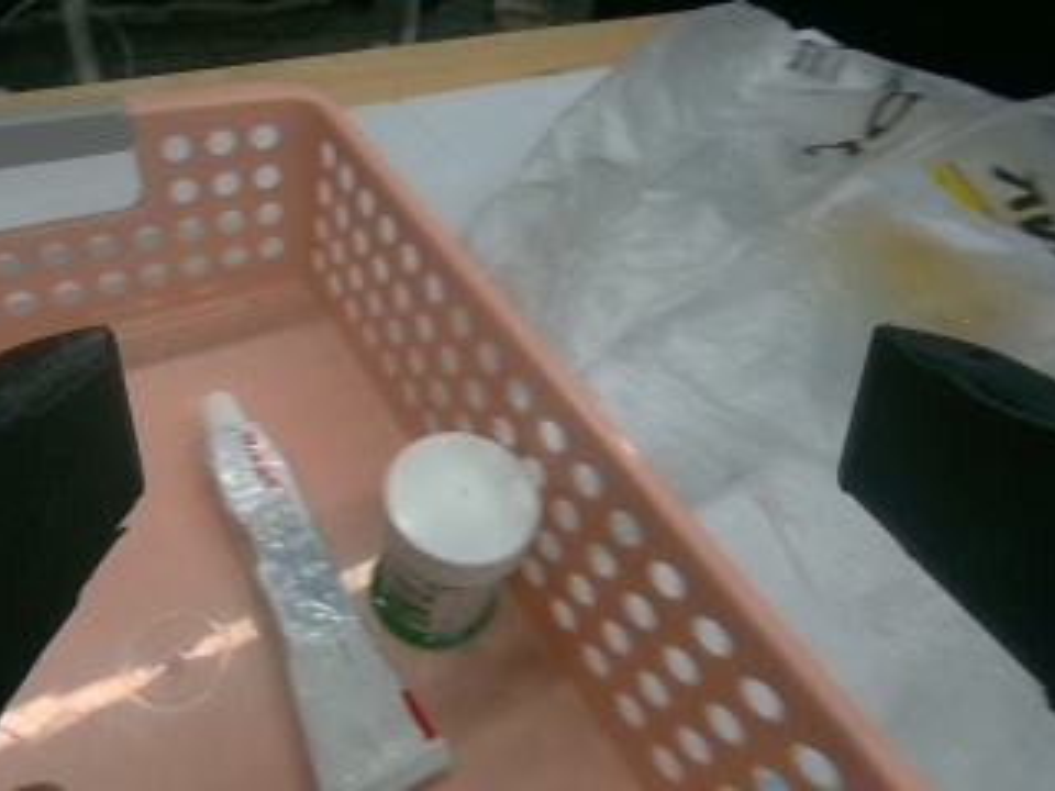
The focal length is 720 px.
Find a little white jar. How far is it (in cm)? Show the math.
Position in the image: (463, 502)
Endpoints: (386, 528), (522, 555)
Size in the image = sqrt((522 - 386)**2 + (555 - 528)**2) = 139 px
True size ~ 3.4 cm
Distance from the camera = focal length * true size / size in the image = 720 * 3.4 / 139 = 17.6 cm
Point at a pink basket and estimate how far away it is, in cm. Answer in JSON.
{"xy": [281, 288], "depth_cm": 29.5}
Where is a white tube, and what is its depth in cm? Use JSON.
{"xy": [380, 749], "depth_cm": 18.5}
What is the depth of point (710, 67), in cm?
38.7
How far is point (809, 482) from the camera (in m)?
0.28
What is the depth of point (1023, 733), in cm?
22.5
